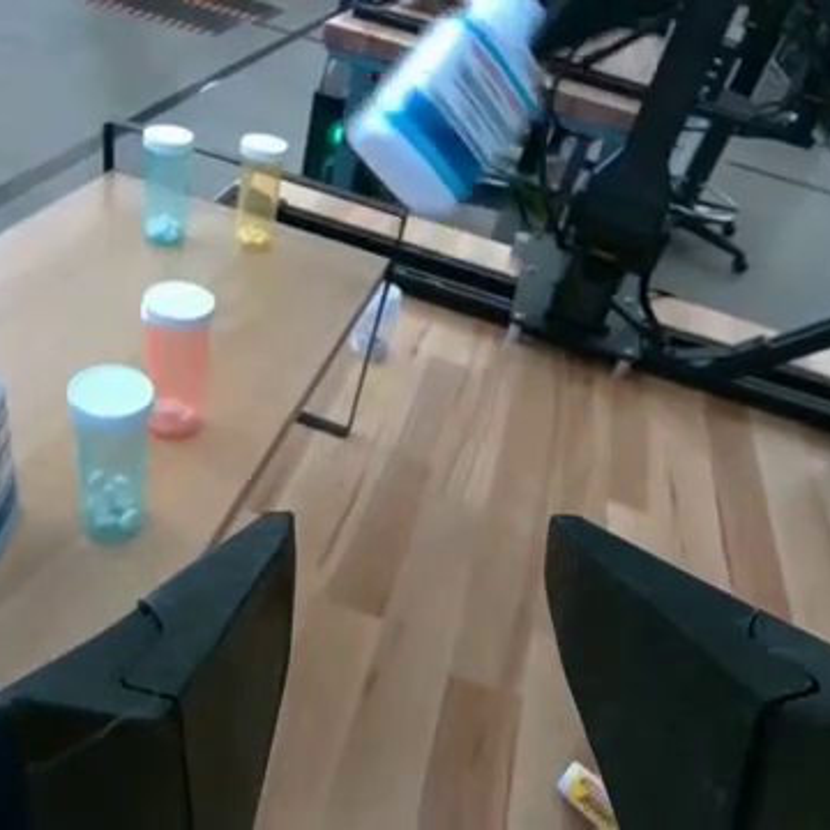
**Question:** If the image is split into two equal columns numbered 0 and 1 from the right, which holds the pink-red vial at (174, 300), column 0 or column 1?
**Answer:** column 1

**Question:** To push the pink-red vial at (174, 300) away from the broad white blue-labelled bottle at (446, 116), should I put my hand on the left or right side of the pink-red vial at (174, 300), as seen from the camera?
**Answer:** right

**Question:** In image coordinates where x increases rightward, what sign, positive or negative, does the horizontal displacement from the yellowish vial at (261, 148) to the broad white blue-labelled bottle at (446, 116) have?
**Answer:** positive

